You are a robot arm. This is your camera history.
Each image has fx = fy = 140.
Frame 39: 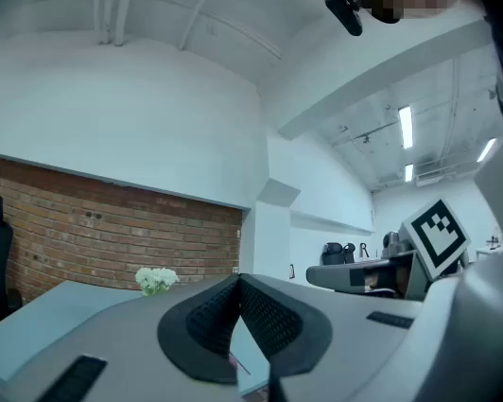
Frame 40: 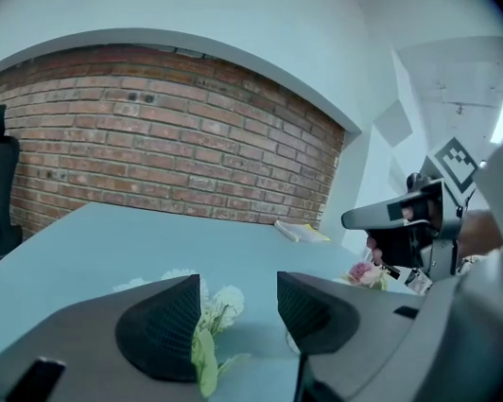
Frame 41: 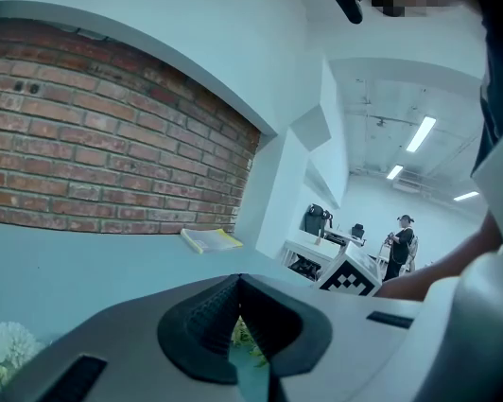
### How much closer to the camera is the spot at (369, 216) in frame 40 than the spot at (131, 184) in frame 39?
0.542 metres

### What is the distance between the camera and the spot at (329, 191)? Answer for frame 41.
2.428 metres

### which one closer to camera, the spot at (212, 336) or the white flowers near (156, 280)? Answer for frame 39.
the spot at (212, 336)

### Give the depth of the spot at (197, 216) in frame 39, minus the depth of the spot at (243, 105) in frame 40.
0.470 metres

